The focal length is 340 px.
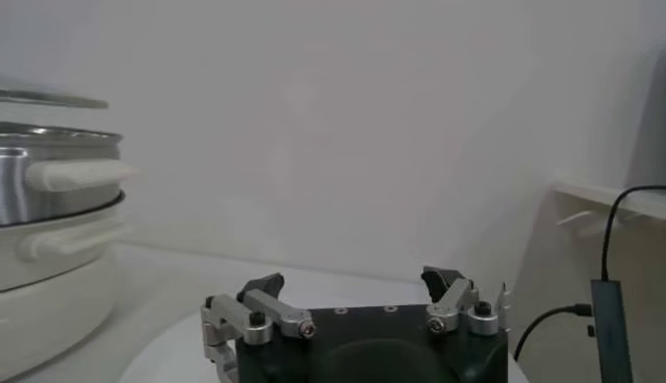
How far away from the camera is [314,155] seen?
2.003ft

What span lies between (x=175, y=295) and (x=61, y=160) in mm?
261

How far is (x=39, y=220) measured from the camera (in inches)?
11.57

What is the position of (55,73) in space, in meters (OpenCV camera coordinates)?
(-0.523, -0.232, 0.633)

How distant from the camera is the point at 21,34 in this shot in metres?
0.627

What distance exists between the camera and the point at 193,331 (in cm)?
37.8

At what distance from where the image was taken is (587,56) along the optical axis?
1.771 ft

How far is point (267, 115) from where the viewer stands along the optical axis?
60.5 centimetres

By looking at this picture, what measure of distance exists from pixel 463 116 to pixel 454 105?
0.024 metres

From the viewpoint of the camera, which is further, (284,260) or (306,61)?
(284,260)

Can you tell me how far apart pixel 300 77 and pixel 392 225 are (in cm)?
30.6

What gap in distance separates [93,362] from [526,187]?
2.133 ft

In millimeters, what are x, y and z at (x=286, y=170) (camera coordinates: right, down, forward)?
(-89, -50, 621)

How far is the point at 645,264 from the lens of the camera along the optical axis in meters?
0.463

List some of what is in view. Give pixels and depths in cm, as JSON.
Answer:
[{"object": "steamer", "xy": [46, 180], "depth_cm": 27.8}]

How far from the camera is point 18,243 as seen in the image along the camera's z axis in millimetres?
283
